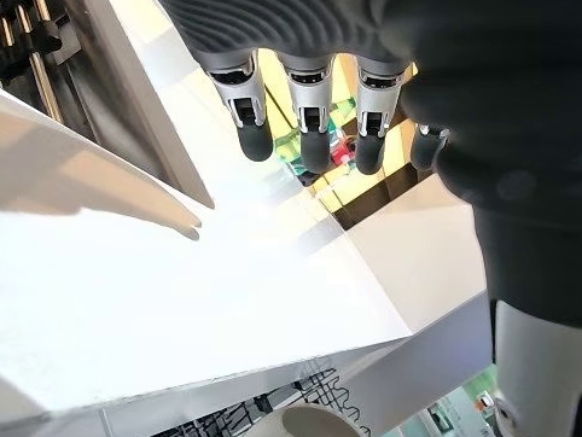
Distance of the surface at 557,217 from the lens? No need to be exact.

~57 mm

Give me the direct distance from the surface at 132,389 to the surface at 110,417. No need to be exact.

~16 mm

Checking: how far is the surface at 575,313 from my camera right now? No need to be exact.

~66 mm

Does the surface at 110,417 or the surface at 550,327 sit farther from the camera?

the surface at 110,417

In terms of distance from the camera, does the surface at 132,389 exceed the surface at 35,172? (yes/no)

no

